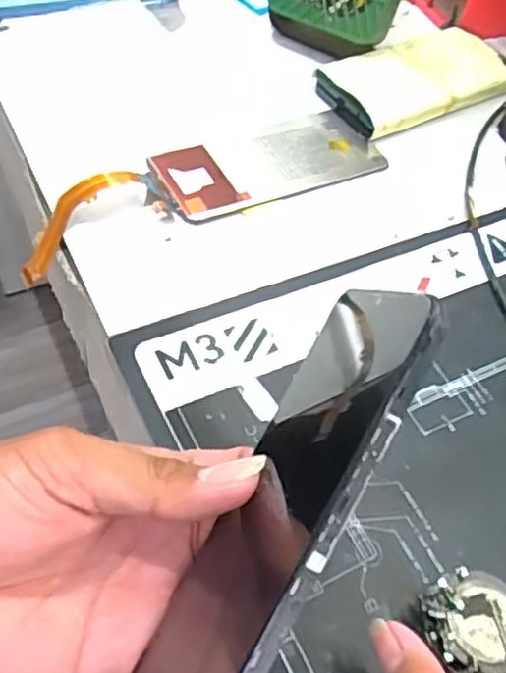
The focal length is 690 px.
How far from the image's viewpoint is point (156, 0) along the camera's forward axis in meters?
0.566

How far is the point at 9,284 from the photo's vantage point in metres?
1.334

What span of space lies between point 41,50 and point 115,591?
0.459 metres

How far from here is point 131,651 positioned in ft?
0.798

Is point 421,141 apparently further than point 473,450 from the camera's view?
Yes

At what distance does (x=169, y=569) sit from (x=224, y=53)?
1.548 ft

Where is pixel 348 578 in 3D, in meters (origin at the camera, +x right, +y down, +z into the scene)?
(0.042, 0.107, 0.312)

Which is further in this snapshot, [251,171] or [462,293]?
[251,171]

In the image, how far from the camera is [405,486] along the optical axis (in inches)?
13.32

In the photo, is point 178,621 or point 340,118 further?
point 340,118

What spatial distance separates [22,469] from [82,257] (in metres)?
0.229

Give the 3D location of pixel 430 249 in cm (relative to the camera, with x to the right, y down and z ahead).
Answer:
(11.2, -5.5, 43.1)

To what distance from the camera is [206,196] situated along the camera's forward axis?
44.1 centimetres

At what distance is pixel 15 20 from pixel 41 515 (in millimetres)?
443

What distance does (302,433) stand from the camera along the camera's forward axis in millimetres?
258

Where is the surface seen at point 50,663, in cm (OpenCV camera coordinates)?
(-6.6, 10.7, 23.4)

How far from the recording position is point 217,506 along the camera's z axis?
0.737ft

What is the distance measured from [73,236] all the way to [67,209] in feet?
0.056

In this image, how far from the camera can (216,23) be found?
0.578 m

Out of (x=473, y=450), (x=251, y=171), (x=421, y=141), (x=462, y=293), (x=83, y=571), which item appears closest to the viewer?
(x=83, y=571)

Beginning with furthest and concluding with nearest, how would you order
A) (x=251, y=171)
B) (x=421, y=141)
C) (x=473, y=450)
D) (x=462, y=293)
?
(x=421, y=141) → (x=251, y=171) → (x=462, y=293) → (x=473, y=450)

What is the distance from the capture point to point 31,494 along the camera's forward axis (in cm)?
21.6

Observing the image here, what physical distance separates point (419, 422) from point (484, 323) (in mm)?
83
